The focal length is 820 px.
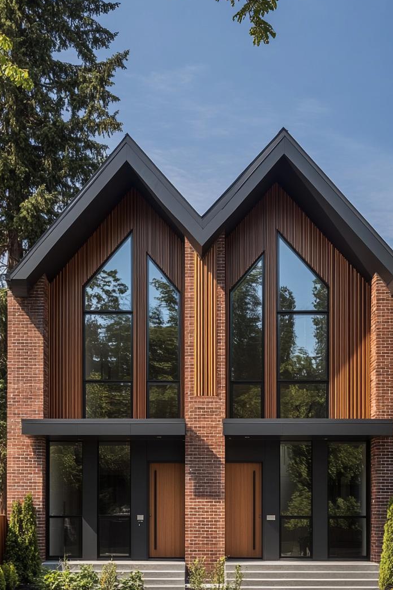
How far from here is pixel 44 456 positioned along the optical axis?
1827 centimetres

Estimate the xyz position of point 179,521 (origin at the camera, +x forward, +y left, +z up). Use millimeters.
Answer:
(18399, 392, -5113)

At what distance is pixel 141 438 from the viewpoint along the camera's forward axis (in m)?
18.4

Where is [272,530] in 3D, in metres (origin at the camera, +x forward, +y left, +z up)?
(17.91, -1.68, -5.19)

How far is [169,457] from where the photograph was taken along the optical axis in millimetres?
18583

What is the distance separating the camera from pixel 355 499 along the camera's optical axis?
18048 mm

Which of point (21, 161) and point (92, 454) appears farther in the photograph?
point (21, 161)

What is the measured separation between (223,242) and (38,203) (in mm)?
7661

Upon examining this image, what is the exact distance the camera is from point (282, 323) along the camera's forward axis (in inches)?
735

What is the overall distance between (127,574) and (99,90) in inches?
619

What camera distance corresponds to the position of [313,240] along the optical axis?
18884mm

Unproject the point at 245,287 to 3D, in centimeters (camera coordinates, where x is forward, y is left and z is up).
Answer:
(1884, -113, 17)

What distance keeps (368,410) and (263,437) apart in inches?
96.7

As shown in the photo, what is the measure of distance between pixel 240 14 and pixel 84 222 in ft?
31.2

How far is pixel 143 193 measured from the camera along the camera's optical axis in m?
19.0

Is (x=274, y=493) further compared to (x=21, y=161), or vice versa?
(x=21, y=161)

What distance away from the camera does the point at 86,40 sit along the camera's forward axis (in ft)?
90.7

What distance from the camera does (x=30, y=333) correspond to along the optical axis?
60.0 ft

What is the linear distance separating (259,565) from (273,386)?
12.8ft

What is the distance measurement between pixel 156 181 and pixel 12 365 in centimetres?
519

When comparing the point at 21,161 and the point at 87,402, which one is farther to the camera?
the point at 21,161
